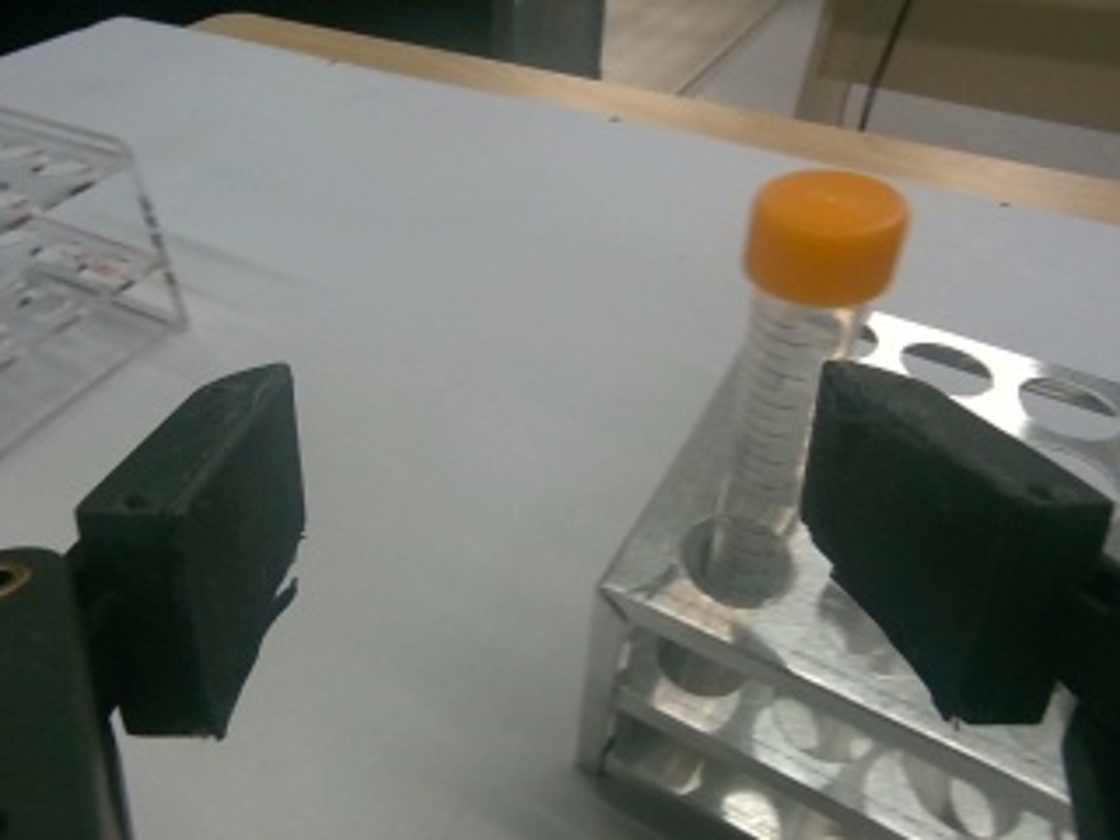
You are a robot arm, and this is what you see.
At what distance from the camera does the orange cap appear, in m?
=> around 0.101 m
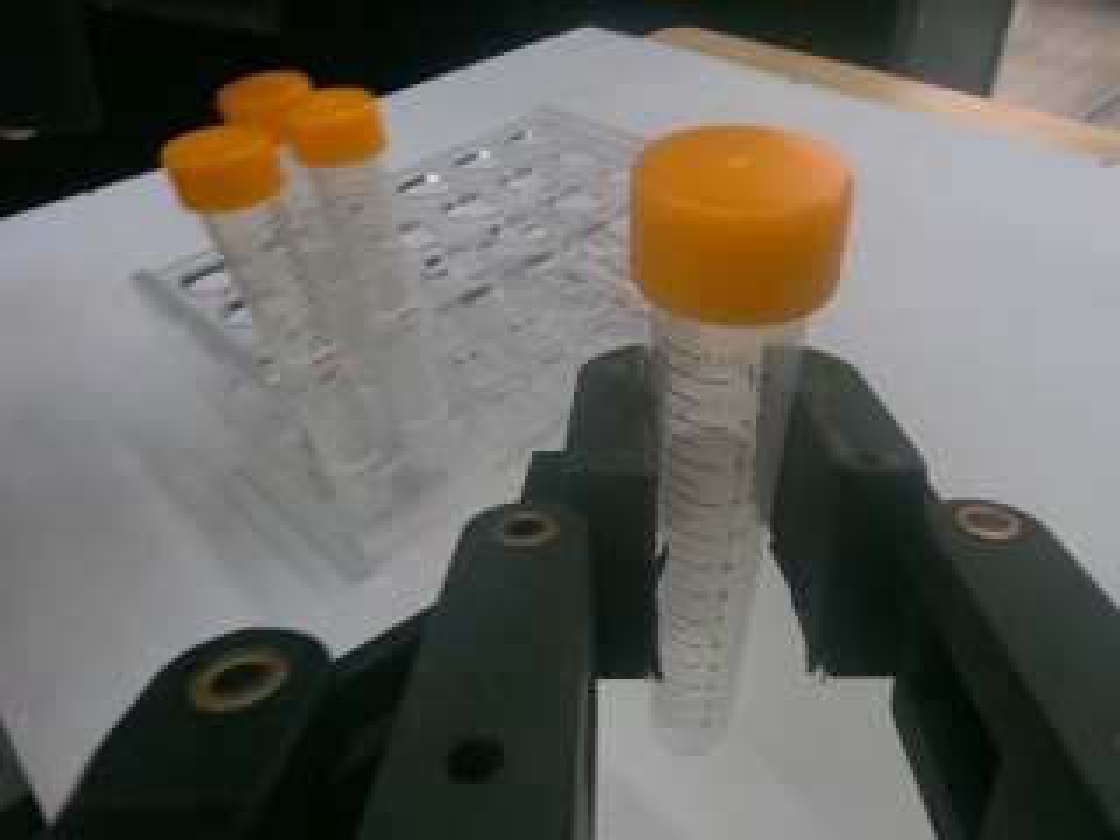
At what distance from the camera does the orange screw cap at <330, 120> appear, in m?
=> around 0.163 m
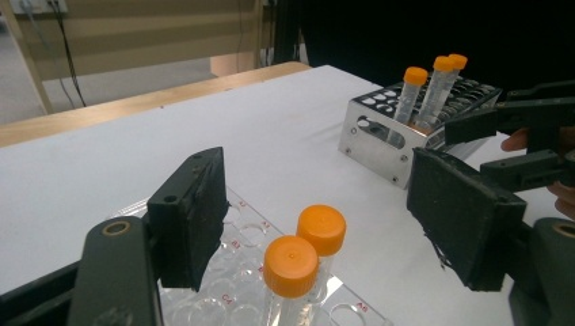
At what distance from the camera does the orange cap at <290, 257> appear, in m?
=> around 0.109 m
